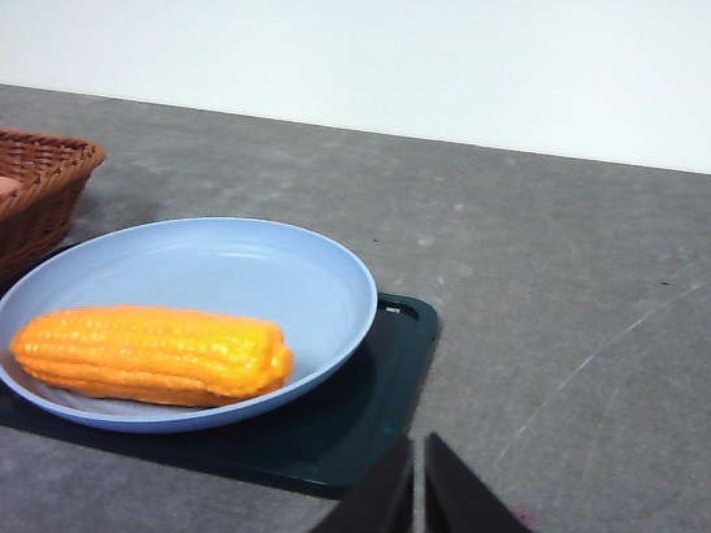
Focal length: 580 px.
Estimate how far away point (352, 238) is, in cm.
47.0
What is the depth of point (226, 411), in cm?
25.2
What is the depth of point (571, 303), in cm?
40.8
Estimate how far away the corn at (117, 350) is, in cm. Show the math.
Real size: about 13.2 cm
Edge pixels: (12, 340), (291, 368)
Apparent size = sqrt((291 - 12)^2 + (368 - 340)^2) = 280 px
Depth = focal length * real size / apparent size = 580 * 13.2 / 280 = 27.3 cm
